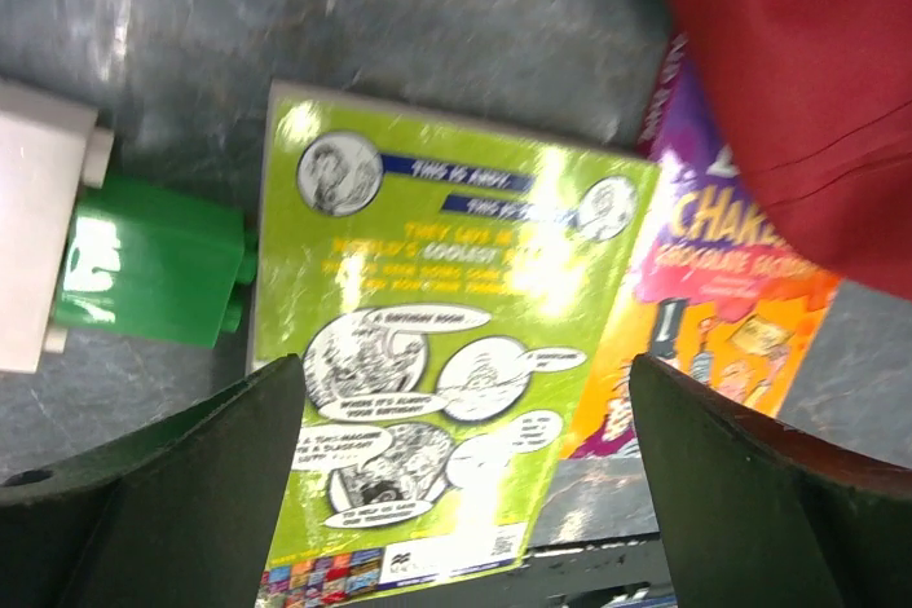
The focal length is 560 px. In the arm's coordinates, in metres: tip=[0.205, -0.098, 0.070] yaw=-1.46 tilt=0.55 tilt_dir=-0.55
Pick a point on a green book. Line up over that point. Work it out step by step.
Green book: at (448, 225)
Where the gripper would land: (427, 308)
Offset right in the picture ≈ 0.007 m
Offset up in the picture ≈ 0.027 m
Picture right, in the arm's axes = (cos(yaw), sin(yaw)) = (cos(-1.46), sin(-1.46)) = (0.111, -0.994)
Picture up, in the arm's axes = (-sin(yaw), cos(yaw)) = (0.994, 0.111)
Move = offset right * picture right + offset up * picture up = 0.007 * (0.111, -0.994) + 0.027 * (0.994, 0.111) = (0.028, -0.004) m
Target = tip + move = (0.205, -0.098) + (0.028, -0.004) = (0.233, -0.102) m
Distance to move = sqrt(0.028^2 + (-0.004)^2) = 0.028 m
Lined up before the move (within 0.02 m)? 0.028 >= 0.02, so no
